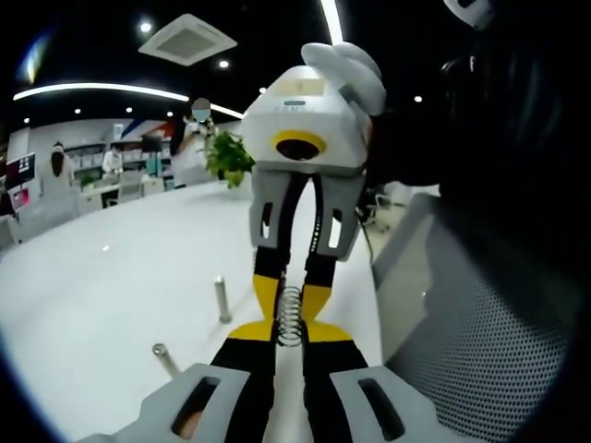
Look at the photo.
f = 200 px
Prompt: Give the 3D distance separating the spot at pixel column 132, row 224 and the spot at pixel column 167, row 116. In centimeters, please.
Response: ~428.6 centimeters

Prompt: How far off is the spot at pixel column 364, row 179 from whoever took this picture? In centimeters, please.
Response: Depth: 13.1 centimeters.

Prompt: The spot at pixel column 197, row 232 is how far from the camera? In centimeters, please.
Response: Roughly 46.8 centimeters from the viewpoint.

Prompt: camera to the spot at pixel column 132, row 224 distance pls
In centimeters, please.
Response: 48.5 centimeters.

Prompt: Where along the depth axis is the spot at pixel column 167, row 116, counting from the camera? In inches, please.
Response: Somewhere near 123.8 inches.

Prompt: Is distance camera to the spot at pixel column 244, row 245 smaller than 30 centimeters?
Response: no

